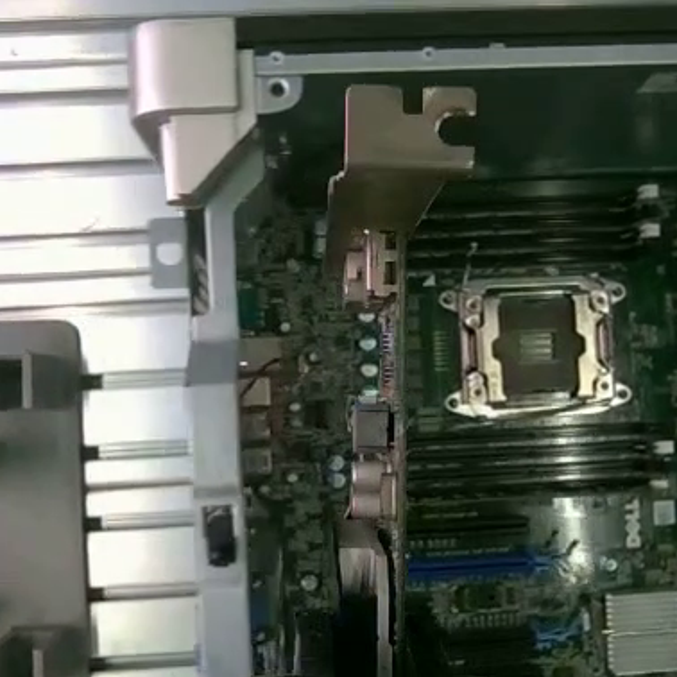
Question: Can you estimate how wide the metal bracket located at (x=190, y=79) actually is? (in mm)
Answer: 41 millimetres

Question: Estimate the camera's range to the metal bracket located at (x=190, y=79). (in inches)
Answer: 9.0 inches

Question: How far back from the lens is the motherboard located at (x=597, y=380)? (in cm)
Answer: 37.9 centimetres

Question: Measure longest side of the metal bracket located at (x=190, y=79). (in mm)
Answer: 58 millimetres

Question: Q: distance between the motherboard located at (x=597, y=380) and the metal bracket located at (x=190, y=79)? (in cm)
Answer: 25.7 centimetres

